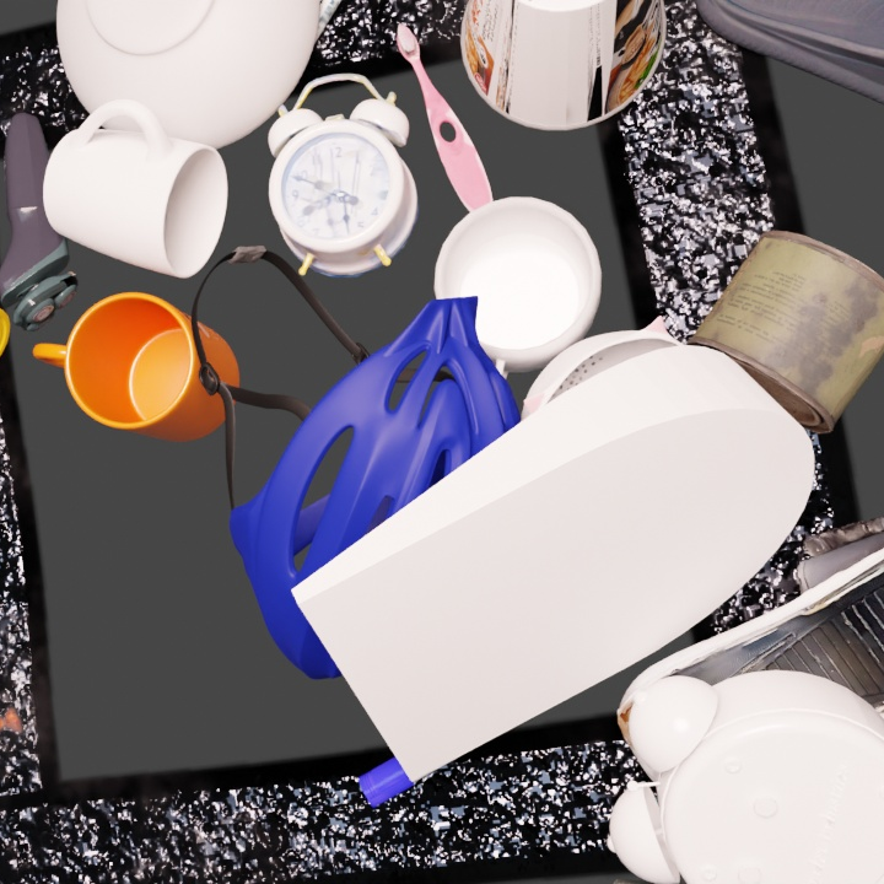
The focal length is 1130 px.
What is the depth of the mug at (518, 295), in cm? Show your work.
Edge pixels: (467, 213), (578, 340)
True size ≈ 9.7 cm
Size in pixels = √((578 - 467)² + (340 - 213)²) = 169 px
Distance = focal length · true size / size in pixels = 1130 · 9.7 / 169 = 64.9 cm
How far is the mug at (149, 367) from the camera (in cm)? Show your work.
Edge pixels: (32, 355), (235, 355)
True size ≈ 12.2 cm
Size in pixels = 235 - 32 = 203 px
Distance = focal length · true size / size in pixels = 1130 · 12.2 / 203 = 67.9 cm
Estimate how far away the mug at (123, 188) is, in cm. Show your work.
Edge pixels: (52, 151), (222, 230)
True size ≈ 11.4 cm
Size in pixels = √((222 - 52)² + (230 - 151)²) = 187 px
Distance = focal length · true size / size in pixels = 1130 · 11.4 / 187 = 68.9 cm
